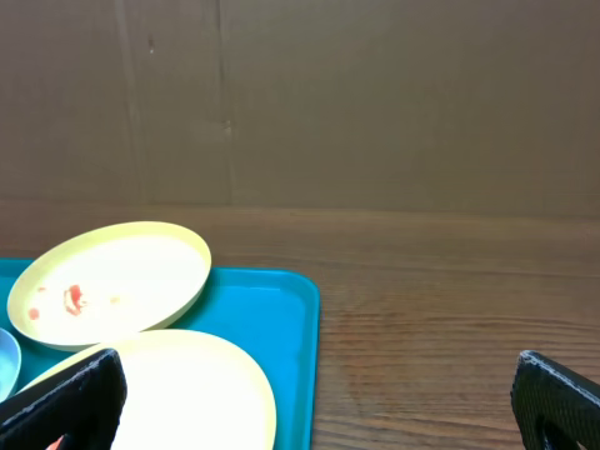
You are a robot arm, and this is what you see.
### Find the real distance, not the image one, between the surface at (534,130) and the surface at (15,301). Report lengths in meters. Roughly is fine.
Straight line: 0.63 m.

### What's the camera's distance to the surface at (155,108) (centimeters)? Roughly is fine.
I'd say 60 cm.

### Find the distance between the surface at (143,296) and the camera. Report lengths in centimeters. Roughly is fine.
Looks like 42 cm.

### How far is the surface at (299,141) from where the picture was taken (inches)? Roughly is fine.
23 in from the camera.

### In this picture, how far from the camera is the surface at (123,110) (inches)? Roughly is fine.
It's about 24 in away.

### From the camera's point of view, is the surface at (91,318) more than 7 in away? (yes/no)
yes

